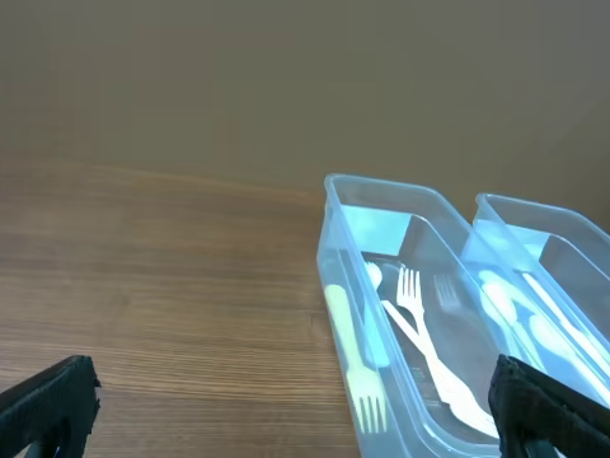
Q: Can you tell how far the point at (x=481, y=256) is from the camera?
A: In camera coordinates, the point at (x=481, y=256) has a depth of 0.374 m.
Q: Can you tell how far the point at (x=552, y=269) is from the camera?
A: In camera coordinates, the point at (x=552, y=269) has a depth of 0.510 m.
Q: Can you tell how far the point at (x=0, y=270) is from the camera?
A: In camera coordinates, the point at (x=0, y=270) has a depth of 0.354 m.
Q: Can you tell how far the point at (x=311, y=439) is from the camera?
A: In camera coordinates, the point at (x=311, y=439) has a depth of 0.276 m.
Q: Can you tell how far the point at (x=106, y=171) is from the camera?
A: In camera coordinates, the point at (x=106, y=171) has a depth of 0.560 m.
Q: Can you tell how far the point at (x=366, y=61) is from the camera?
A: In camera coordinates, the point at (x=366, y=61) has a depth of 0.543 m.
